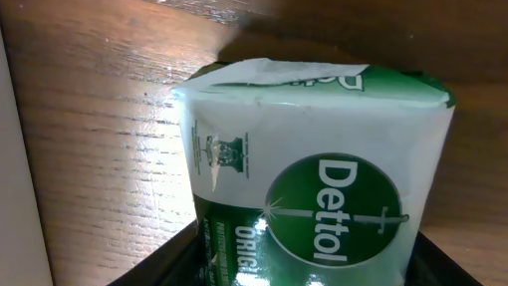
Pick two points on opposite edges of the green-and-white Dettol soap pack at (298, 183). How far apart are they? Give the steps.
Physical size ≈ 5.0 cm
Endpoints: (191, 183), (430, 183)
Size in pixels = 430 − 191 = 239 px
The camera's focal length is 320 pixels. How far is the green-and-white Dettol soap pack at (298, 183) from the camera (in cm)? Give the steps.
Distance = focal length × physical size ÷ size in pixels = 320 × 5.0 ÷ 239 = 6.7 cm
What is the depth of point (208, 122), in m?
0.06
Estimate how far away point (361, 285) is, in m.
0.07
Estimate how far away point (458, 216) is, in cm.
10.0
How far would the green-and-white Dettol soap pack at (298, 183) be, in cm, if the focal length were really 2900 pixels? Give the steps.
Distance = focal length × physical size ÷ size in pixels = 2900 × 5.0 ÷ 239 = 60.7 cm
